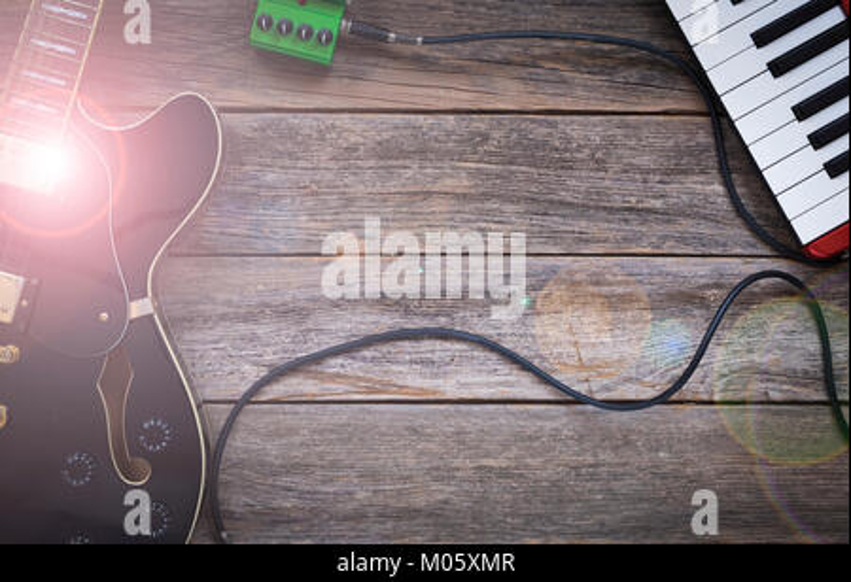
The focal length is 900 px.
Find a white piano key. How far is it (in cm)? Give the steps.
Location: (768, 53)
Edge pixels: (713, 84), (844, 14)
Size in pixels = sqrt((844 - 713)^2 + (84 - 14)^2) = 149 px
Physical size ≈ 11.9 cm
Depth = focal length * physical size / size in pixels = 900 * 11.9 / 149 = 71.9 cm
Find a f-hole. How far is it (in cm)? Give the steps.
Location: (118, 416)
Edge pixels: (110, 352), (131, 484)
Size in pixels = sqrt((131 - 110)^2 + (484 - 352)^2) = 134 px
Physical size ≈ 10.6 cm
Depth = focal length * physical size / size in pixels = 900 * 10.6 / 134 = 71.2 cm
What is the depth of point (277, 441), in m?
0.753
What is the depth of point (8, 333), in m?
0.705
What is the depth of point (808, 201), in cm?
73.2
